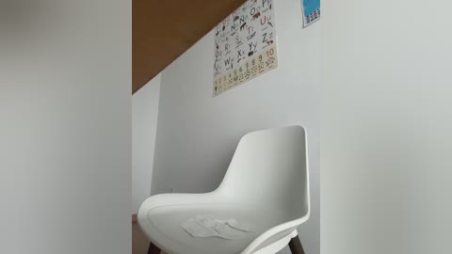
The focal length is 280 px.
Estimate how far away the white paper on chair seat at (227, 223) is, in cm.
85.1
